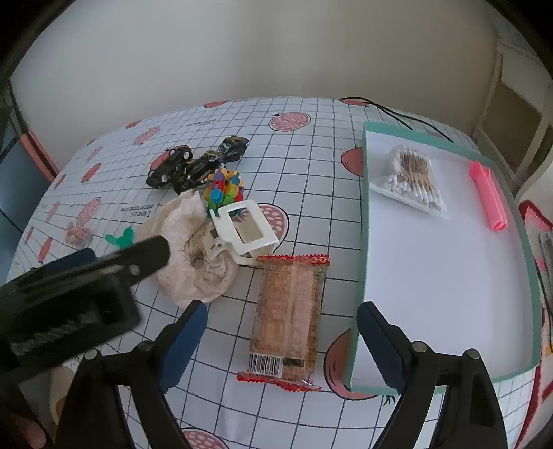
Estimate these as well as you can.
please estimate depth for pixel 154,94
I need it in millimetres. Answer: 428 millimetres
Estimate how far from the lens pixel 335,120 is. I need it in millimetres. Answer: 289 millimetres
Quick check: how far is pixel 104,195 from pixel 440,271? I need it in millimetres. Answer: 478 millimetres
